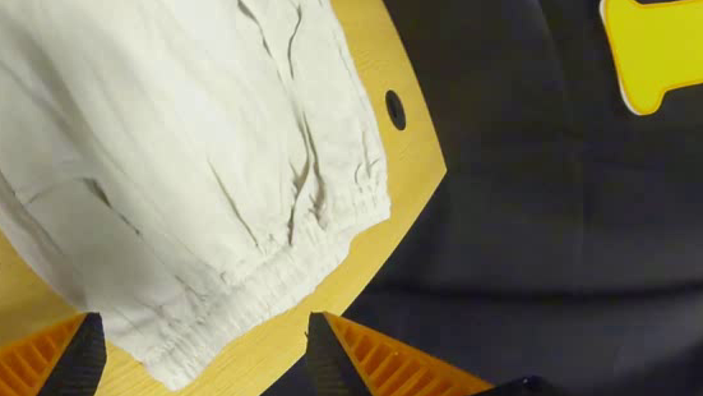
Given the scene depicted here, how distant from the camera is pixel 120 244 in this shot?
0.169 m

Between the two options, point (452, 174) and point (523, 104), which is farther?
point (452, 174)

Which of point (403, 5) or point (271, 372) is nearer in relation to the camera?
point (271, 372)

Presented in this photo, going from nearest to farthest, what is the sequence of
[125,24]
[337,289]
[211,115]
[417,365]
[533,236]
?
1. [417,365]
2. [125,24]
3. [211,115]
4. [337,289]
5. [533,236]

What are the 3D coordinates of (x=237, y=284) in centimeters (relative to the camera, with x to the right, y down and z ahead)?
(-6.2, 5.7, 22.6)

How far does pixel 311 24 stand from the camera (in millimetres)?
364

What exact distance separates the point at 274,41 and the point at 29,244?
25.4cm

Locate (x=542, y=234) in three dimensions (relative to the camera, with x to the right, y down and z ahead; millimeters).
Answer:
(294, 69, 568)

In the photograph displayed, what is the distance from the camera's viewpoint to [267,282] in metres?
0.246

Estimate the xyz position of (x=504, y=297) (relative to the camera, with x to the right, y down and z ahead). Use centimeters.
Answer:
(24.0, 16.7, 57.4)

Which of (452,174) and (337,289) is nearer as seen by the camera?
(337,289)

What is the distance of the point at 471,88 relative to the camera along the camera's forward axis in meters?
0.565

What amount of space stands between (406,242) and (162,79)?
0.553 m

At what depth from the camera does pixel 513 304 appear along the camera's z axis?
1.830 ft

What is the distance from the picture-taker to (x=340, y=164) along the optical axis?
1.132ft

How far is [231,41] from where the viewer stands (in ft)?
0.837

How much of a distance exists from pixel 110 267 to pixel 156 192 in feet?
0.160

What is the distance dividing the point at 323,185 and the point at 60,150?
7.91 inches

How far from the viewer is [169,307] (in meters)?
0.186

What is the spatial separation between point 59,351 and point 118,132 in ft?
0.397

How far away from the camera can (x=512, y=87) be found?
527mm

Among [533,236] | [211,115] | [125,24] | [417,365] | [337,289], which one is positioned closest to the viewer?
[417,365]

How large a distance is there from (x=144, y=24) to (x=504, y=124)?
1.654 feet
